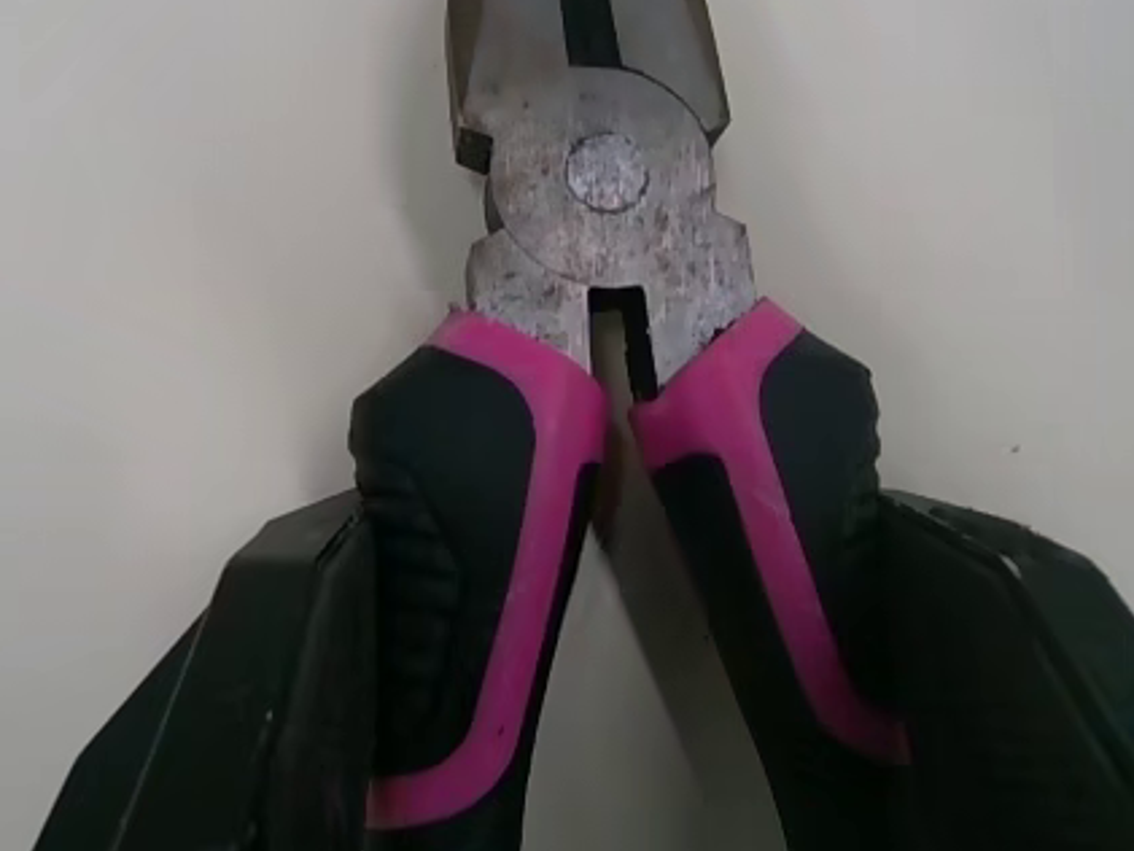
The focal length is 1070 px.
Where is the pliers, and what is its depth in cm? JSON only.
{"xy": [580, 41], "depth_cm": 10.0}
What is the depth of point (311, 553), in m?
0.080
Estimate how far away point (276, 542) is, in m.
0.083
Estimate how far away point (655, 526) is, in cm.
10.9
